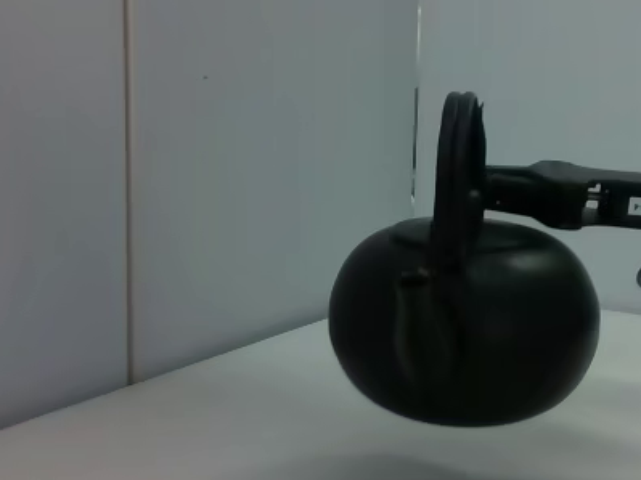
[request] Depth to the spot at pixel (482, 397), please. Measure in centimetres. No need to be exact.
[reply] 42 centimetres
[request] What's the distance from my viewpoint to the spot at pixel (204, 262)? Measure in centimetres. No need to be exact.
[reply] 75 centimetres
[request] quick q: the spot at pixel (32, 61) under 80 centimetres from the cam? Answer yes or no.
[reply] yes
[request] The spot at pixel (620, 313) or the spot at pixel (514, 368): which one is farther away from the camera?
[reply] the spot at pixel (620, 313)
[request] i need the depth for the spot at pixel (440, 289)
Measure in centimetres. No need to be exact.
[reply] 41 centimetres
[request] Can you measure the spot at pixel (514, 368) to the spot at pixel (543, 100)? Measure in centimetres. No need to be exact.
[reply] 57 centimetres
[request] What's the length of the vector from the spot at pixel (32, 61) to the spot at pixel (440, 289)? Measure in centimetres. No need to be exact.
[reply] 31 centimetres
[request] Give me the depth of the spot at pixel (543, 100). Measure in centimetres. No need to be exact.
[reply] 93 centimetres
